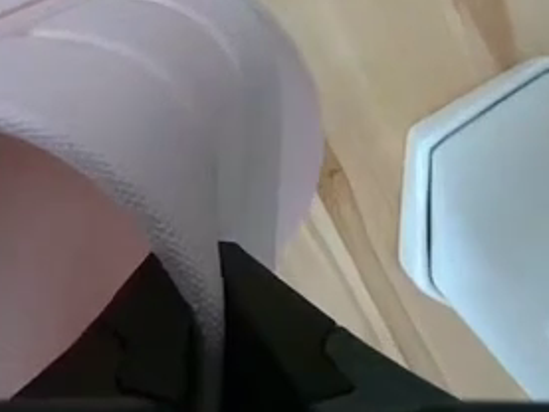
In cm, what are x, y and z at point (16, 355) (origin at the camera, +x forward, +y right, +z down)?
(13.3, -5.5, 3.3)

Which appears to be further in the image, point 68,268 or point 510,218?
point 510,218

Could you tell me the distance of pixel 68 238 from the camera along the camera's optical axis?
0.136 m

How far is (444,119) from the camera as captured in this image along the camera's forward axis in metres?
0.318

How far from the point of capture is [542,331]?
0.227 m

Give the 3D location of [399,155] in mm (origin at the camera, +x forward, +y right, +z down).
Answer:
(329, 58, -25)

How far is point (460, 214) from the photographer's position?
302 millimetres

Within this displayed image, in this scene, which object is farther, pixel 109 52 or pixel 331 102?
pixel 331 102

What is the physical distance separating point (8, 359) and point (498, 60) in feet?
0.897

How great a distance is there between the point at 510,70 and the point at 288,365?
0.291 meters

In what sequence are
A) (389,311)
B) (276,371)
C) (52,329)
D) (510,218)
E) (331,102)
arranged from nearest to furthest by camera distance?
1. (276,371)
2. (52,329)
3. (510,218)
4. (331,102)
5. (389,311)

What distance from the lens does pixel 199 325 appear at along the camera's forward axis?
8.0 cm

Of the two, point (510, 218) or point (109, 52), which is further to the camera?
point (510, 218)

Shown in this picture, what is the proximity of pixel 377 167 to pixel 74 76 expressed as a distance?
0.817ft

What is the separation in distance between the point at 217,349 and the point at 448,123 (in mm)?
251

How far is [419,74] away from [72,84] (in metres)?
0.254

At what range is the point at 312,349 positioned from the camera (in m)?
0.072

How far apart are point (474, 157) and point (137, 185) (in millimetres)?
241

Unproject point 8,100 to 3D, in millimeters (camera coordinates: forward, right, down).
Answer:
(79, -35, -14)

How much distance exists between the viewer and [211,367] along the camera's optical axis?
8.5 centimetres

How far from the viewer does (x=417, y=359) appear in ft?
1.194

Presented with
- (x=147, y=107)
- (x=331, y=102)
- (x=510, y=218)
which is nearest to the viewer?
(x=147, y=107)

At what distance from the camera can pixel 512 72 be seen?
32.2 centimetres
